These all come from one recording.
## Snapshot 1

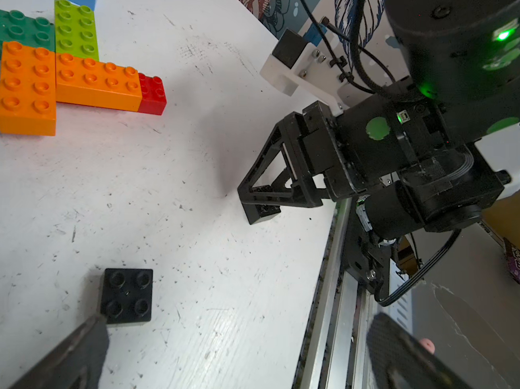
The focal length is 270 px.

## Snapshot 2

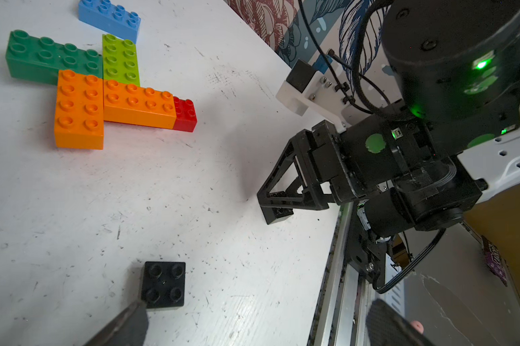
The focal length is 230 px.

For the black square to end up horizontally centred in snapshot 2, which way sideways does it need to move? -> right
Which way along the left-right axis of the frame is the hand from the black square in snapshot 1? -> right
